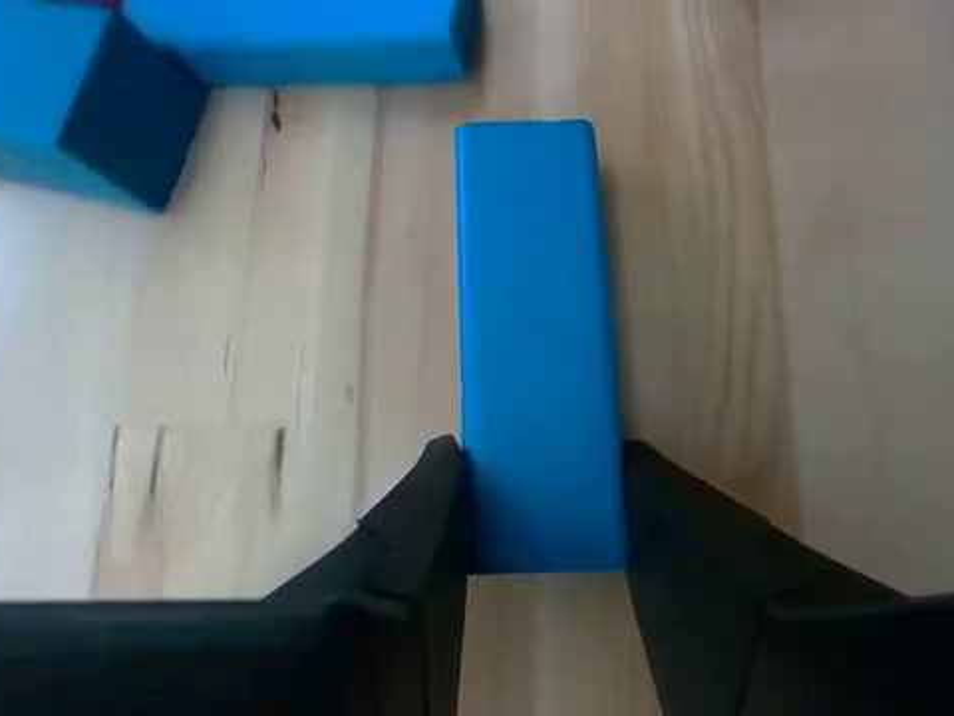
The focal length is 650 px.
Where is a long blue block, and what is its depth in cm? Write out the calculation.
Position in the image: (253, 42)
Edge pixels: (158, 42), (474, 42)
Span in the image = 474 - 158 = 316 px
Actual span ~ 6.3 cm
Distance = focal length * actual span / span in the image = 650 * 6.3 / 316 = 13.0 cm
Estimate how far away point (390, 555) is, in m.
0.066
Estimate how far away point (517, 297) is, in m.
0.100
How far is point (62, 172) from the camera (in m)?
0.124
